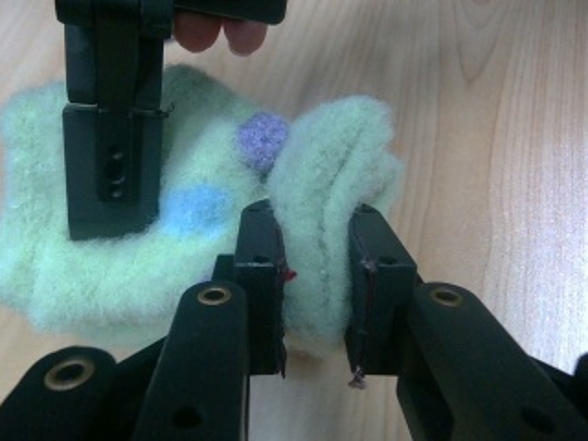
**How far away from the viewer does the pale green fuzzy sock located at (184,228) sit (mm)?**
It's roughly 92 millimeters from the lens.

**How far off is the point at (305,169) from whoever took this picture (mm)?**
89 millimeters from the camera.

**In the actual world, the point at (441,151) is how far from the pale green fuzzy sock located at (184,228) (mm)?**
Around 110 millimeters, point to point.

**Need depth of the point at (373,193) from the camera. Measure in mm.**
99 millimeters or so.

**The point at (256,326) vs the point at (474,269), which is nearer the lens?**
The point at (256,326) is closer to the camera.

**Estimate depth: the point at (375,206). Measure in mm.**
Looks like 101 millimeters.

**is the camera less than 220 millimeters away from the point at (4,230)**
Yes.

